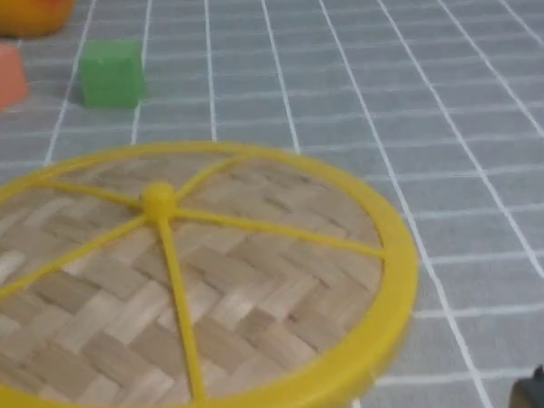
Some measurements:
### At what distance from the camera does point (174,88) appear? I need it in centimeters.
55.9

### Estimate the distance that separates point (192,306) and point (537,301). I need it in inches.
5.9

